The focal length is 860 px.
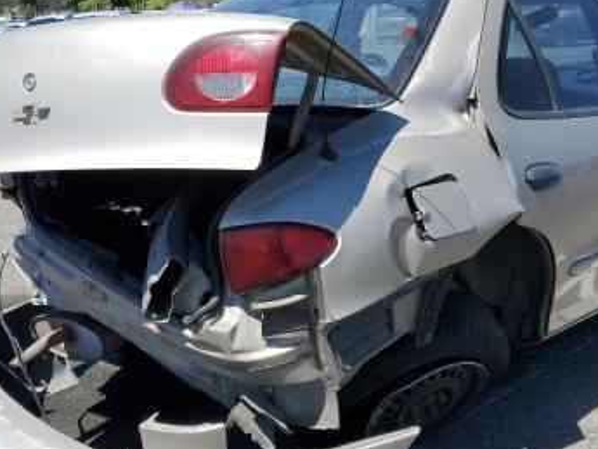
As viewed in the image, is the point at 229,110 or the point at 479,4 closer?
the point at 229,110

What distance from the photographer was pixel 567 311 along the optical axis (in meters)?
3.15

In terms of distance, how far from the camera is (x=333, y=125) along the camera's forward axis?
8.13 ft

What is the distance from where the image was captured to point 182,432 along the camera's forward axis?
6.72ft

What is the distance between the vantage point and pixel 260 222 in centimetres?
211

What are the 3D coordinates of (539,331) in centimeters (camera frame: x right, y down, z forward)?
(87, 39, 307)

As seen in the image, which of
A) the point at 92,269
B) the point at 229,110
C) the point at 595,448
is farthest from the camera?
the point at 595,448

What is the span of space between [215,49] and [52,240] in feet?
3.65

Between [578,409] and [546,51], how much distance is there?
139cm

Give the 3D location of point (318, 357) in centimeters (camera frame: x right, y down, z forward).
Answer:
(5, 34, 218)

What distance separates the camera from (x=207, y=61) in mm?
1982

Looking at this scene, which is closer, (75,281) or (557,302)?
(75,281)

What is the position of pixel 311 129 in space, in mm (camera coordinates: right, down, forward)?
(35, -272, 2470)

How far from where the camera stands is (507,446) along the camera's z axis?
304 centimetres

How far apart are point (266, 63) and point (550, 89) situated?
1439 millimetres

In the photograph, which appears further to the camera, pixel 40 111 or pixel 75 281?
pixel 75 281

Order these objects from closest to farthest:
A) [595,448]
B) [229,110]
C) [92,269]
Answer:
[229,110] < [92,269] < [595,448]

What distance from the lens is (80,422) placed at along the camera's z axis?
311 centimetres

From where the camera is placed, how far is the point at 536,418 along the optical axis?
325cm

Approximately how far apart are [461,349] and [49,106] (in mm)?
1396

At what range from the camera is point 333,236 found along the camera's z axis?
2.13 meters

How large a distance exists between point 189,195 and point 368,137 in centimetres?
52

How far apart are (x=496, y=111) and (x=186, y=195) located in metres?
1.04
